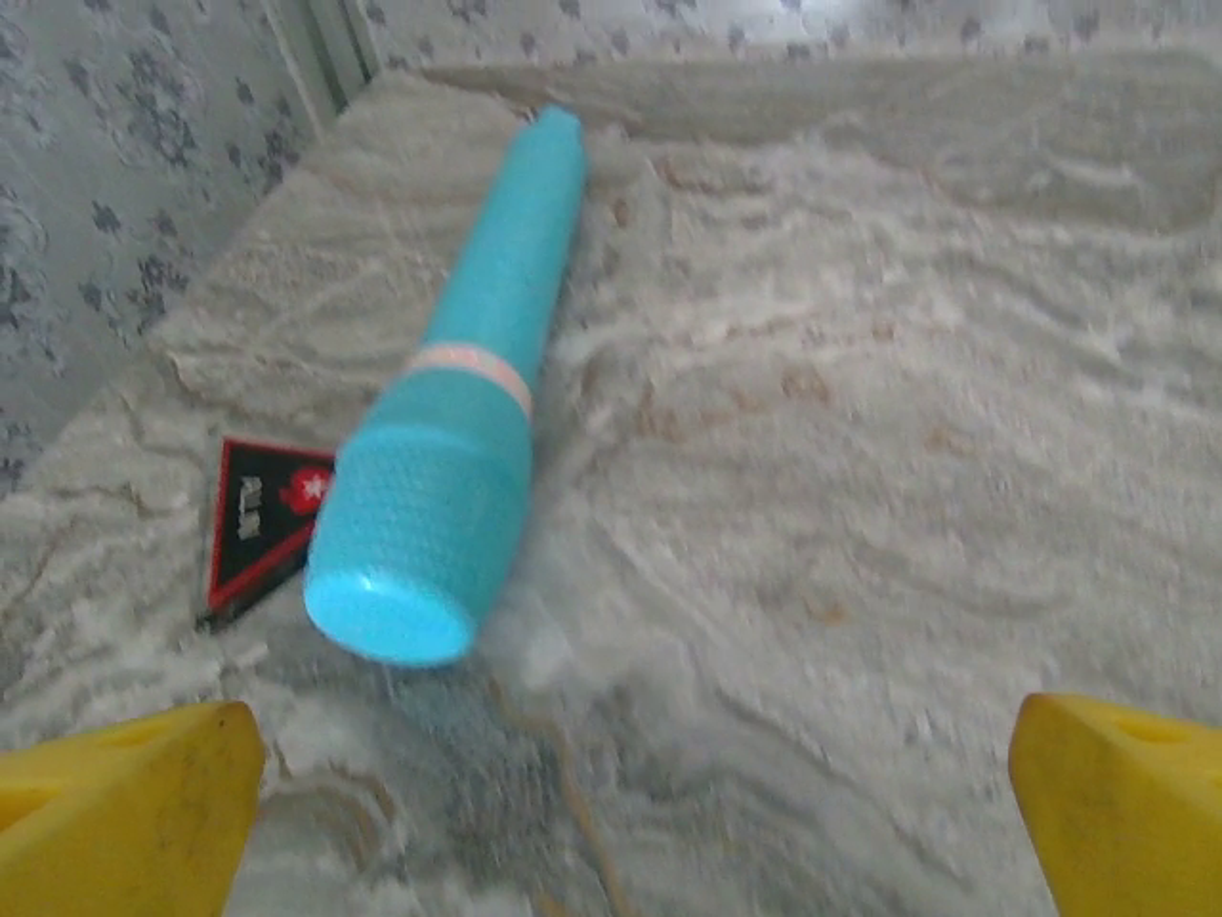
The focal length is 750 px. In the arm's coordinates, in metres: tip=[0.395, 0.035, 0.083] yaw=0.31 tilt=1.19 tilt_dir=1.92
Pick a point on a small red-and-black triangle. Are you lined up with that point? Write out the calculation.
Small red-and-black triangle: pixel (258, 516)
Spot straight below the gripper: (661, 877)
Error right in the image ≈ -0.106 m
Error up in the image ≈ 0.086 m
Image right, in the arm's axes = (cos(yaw), sin(yaw)) = (cos(0.31), sin(0.31)) = (0.952, 0.305)
Image up, in the arm's axes = (-sin(yaw), cos(yaw)) = (-0.305, 0.952)
Move = error right × image right + error up × image up = -0.106 × (0.952, 0.305) + 0.086 × (-0.305, 0.952) = (-0.127, 0.050) m
Goal = tip + move = (0.395, 0.035) + (-0.127, 0.050) = (0.268, 0.085) m
Distance to move = √((-0.127)² + 0.050²) = 0.136 m
Lined up (within 0.02 m)? 0.136 ≥ 0.02, so no
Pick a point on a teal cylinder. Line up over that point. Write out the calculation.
Teal cylinder: pixel (468, 402)
Spot straight below the gripper: (661, 877)
Error right in the image ≈ -0.040 m
Error up in the image ≈ 0.091 m
Image right, in the arm's axes = (cos(yaw), sin(yaw)) = (cos(0.31), sin(0.31)) = (0.952, 0.305)
Image up, in the arm's axes = (-sin(yaw), cos(yaw)) = (-0.305, 0.952)
Move = error right × image right + error up × image up = -0.040 × (0.952, 0.305) + 0.091 × (-0.305, 0.952) = (-0.066, 0.074) m
Goal = tip + move = (0.395, 0.035) + (-0.066, 0.074) = (0.329, 0.109) m
Distance to move = √((-0.066)² + 0.074²) = 0.099 m
Lined up to begin with (within 0.02 m)? 0.099 ≥ 0.02, so no
